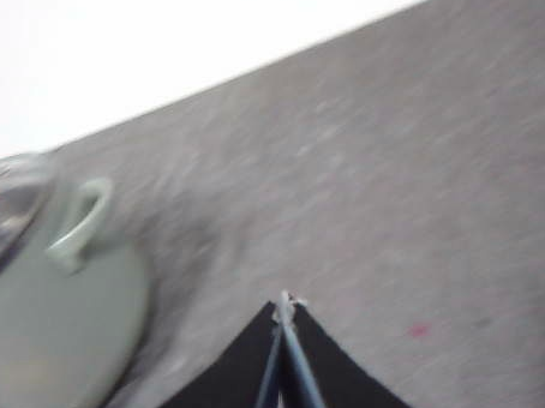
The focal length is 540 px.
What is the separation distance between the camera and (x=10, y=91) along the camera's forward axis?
860 mm

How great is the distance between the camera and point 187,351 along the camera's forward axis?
40.6 cm

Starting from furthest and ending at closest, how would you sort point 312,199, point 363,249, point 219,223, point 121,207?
1. point 121,207
2. point 219,223
3. point 312,199
4. point 363,249

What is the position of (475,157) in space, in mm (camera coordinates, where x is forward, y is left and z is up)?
(424, -161, 37)

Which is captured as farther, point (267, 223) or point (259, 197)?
point (259, 197)

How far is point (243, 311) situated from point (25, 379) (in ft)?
0.496

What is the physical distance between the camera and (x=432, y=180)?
1.399 feet

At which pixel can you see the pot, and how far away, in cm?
(9, 307), 33.1 cm

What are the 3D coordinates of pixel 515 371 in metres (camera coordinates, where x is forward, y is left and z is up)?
(0.281, -0.127, -0.088)

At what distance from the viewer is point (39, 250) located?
35.0 cm

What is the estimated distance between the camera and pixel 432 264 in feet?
1.185

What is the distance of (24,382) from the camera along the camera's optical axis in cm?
33.9

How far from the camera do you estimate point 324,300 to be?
0.381 m

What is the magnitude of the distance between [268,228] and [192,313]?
0.099 meters

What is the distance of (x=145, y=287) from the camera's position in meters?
0.442

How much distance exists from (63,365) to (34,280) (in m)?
0.060

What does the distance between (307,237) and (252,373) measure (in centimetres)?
35.4

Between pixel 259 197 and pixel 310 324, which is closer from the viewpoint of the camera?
pixel 310 324
